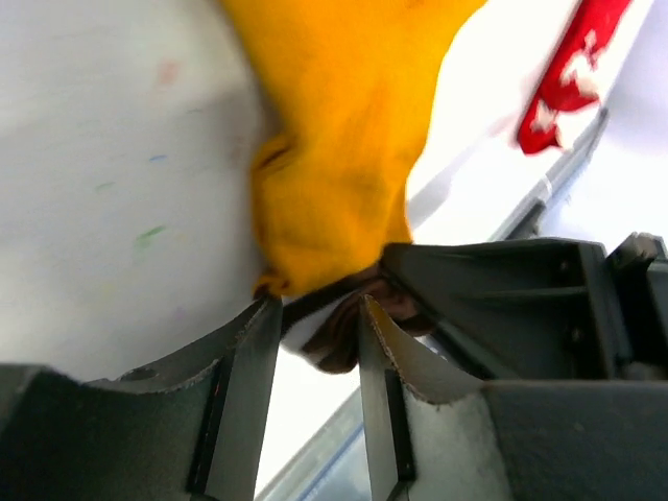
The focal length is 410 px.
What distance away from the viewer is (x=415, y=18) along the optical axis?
121mm

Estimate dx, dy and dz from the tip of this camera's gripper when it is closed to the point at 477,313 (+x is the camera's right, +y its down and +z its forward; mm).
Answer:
(62, 6, 8)

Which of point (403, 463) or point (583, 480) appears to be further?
point (403, 463)

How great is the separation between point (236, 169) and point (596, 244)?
0.452 feet

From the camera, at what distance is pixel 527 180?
14.90 inches

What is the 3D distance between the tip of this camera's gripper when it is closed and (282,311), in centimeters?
1.7

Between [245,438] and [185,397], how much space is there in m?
0.049

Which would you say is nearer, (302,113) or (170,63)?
(170,63)

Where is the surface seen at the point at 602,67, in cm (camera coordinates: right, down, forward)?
(25.4, -17.5, 38.0)

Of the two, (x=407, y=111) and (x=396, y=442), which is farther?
(x=407, y=111)

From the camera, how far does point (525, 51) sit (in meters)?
0.223

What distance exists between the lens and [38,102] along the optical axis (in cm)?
7.0

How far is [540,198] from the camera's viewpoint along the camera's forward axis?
1.482 ft

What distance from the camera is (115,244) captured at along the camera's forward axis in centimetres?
9.4

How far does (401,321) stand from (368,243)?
0.040 m

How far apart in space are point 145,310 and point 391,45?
10.3 cm

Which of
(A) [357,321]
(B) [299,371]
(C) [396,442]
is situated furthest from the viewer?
(B) [299,371]

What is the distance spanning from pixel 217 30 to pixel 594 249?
0.149 metres

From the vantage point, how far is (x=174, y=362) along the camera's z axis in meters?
0.083

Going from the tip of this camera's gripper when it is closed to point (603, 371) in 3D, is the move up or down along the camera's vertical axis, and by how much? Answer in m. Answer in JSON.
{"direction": "down", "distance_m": 0.020}

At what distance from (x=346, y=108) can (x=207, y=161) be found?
4.2 cm

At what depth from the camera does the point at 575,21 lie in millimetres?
249

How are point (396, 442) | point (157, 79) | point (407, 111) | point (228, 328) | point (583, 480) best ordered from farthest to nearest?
1. point (407, 111)
2. point (228, 328)
3. point (157, 79)
4. point (396, 442)
5. point (583, 480)

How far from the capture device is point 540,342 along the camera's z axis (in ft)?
0.477

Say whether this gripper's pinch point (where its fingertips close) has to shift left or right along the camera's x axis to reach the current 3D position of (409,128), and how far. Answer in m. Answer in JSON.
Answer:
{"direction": "right", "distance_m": 0.033}

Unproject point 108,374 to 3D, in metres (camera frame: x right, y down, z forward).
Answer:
(-0.062, 0.033, 0.112)

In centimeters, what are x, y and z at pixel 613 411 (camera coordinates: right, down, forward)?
(2.2, 1.3, 3.2)
